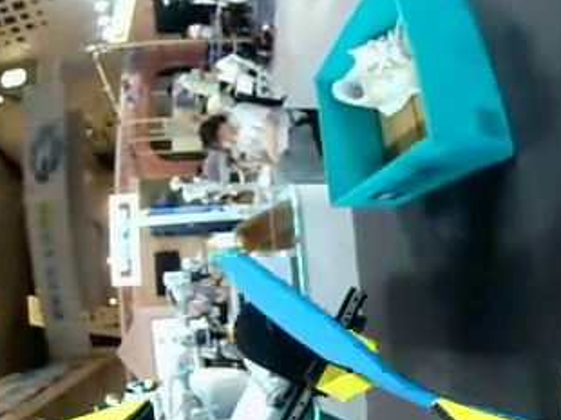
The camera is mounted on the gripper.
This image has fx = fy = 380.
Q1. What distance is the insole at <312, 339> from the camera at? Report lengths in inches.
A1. 8.4

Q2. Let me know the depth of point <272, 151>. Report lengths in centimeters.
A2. 266.1

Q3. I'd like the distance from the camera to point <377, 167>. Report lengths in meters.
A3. 0.787

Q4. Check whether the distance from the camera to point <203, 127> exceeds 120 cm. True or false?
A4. true

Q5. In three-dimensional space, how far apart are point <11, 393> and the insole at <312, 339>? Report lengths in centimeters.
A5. 645.5

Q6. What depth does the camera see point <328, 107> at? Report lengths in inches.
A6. 31.2

